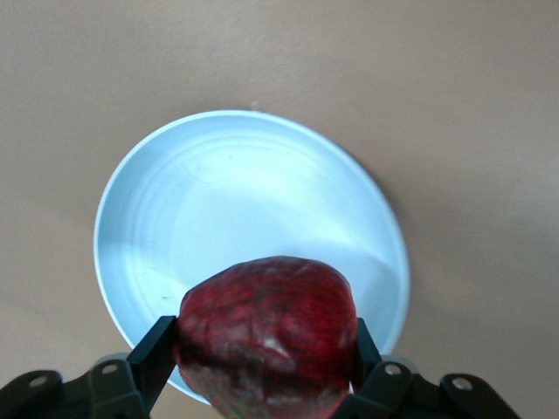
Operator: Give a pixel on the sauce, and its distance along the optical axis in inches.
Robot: I can't see the sauce here.
